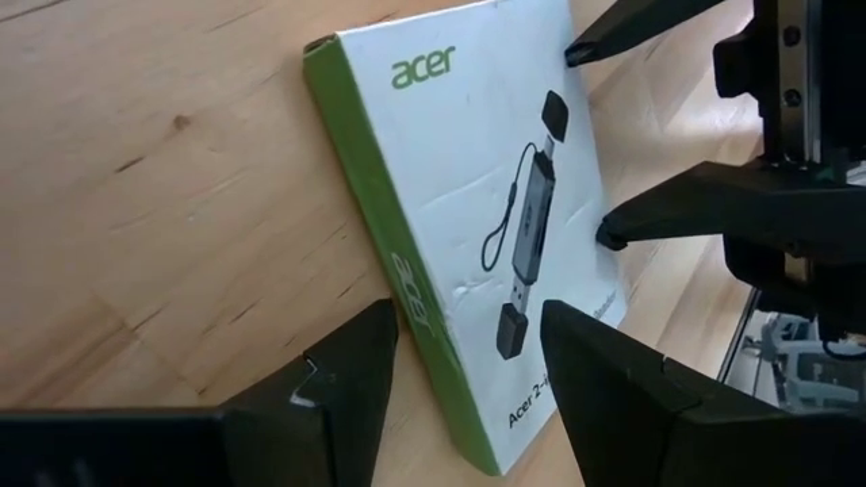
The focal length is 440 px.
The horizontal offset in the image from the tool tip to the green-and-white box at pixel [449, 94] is 0.3 in to the left.
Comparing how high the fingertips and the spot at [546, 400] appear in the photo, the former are higher.
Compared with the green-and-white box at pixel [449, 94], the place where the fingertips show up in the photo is lower.
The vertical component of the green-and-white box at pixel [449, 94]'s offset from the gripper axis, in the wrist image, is 2.1 in up.
